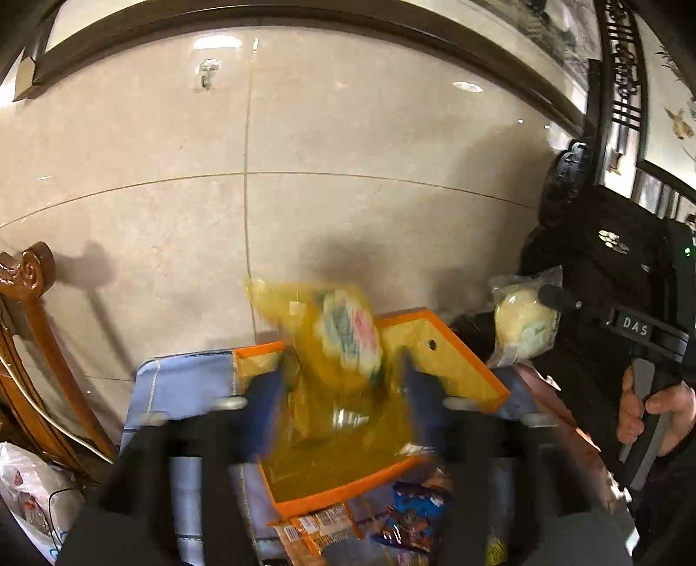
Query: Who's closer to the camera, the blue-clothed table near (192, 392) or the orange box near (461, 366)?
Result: The blue-clothed table
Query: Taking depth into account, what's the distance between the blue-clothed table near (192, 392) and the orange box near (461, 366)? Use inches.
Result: 16.6 in
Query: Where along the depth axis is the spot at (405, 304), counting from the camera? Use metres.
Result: 0.436 m
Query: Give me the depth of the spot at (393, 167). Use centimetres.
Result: 31.0 cm
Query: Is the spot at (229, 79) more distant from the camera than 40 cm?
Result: No
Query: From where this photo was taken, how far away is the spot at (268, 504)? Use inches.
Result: 9.0 in
